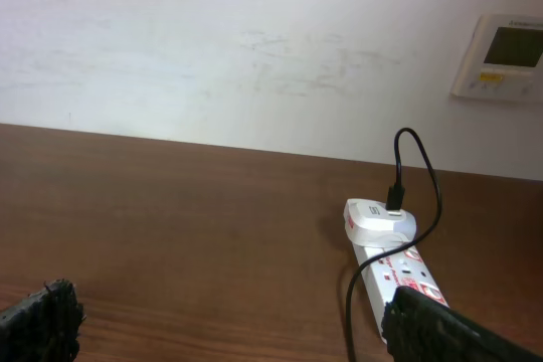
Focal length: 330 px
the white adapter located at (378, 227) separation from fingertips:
29.2 cm
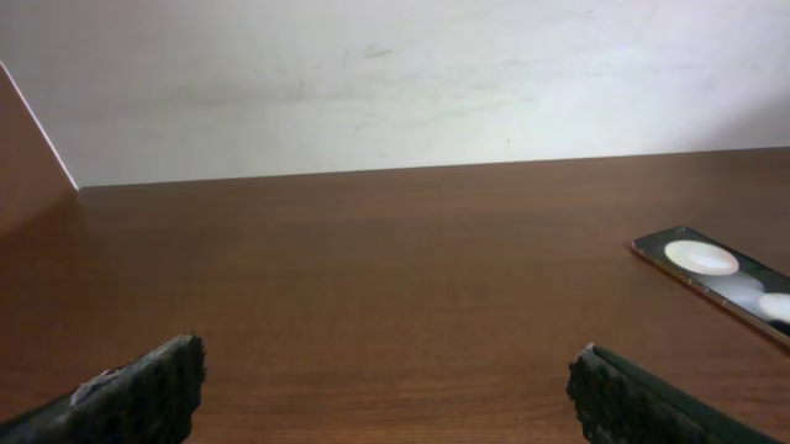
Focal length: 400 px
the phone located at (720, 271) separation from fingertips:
37.8 cm
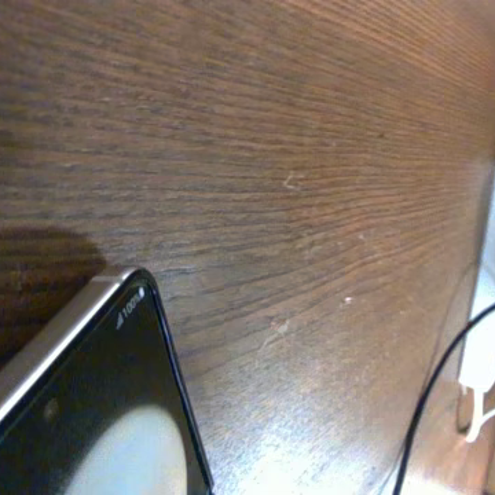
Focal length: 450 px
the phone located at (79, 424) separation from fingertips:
4.6 cm
